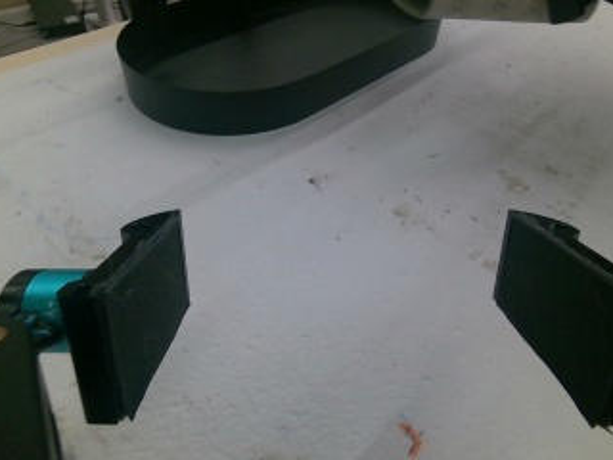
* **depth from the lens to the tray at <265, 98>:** 250 mm.
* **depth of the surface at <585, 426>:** 149 mm.
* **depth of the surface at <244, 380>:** 155 mm.
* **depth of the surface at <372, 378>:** 158 mm.
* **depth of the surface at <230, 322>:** 171 mm.
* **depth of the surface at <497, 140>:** 273 mm.
